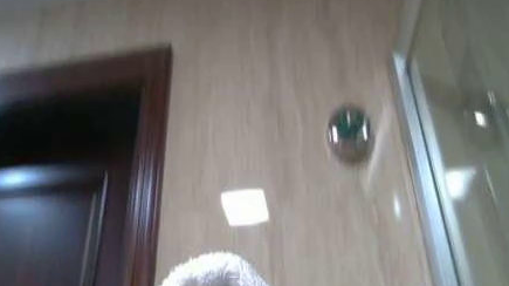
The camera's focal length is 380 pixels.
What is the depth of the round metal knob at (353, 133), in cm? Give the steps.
Physical span ≈ 8.5 cm
Edges: (328, 133), (372, 133)
Apparent span = 372 - 328 = 44 px
Depth = focal length · physical span / apparent span = 380 · 8.5 / 44 = 73.4 cm
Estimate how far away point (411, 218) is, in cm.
68.3
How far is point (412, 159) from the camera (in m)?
0.71
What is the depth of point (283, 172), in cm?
75.8
